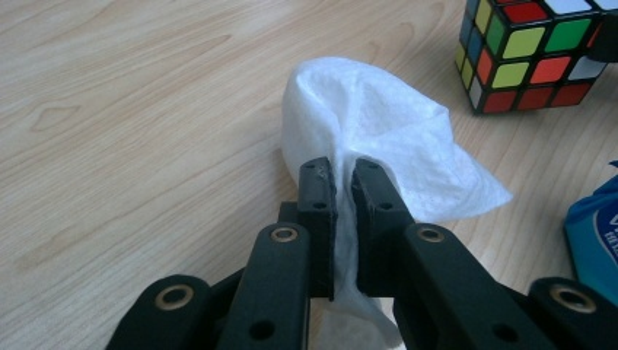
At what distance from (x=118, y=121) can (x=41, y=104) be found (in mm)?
36

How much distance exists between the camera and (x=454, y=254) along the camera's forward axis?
6.3 centimetres

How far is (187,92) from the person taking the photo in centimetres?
16.4

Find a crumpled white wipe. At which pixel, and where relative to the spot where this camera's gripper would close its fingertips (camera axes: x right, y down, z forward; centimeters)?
(365,117), offset (0.9, -2.7, -0.9)

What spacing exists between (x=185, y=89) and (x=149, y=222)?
0.07 metres

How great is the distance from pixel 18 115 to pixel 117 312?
0.10m

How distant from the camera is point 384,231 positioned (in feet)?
0.25

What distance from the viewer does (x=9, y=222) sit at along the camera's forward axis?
11.8cm

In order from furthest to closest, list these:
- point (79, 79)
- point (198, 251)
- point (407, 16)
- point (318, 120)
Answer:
1. point (407, 16)
2. point (79, 79)
3. point (198, 251)
4. point (318, 120)

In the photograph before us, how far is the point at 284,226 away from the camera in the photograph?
0.07m

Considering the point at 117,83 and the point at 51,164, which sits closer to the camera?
the point at 51,164

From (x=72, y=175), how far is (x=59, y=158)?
0.01 m

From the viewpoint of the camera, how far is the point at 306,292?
2.25 inches

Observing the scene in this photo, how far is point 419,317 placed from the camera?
66 mm

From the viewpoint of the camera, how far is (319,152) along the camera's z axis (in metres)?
0.10

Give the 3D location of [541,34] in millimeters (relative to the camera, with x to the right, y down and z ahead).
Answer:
(107, -65, 144)

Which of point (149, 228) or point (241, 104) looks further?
point (241, 104)

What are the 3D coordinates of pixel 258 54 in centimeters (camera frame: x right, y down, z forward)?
(-3.0, -7.2, 18.8)
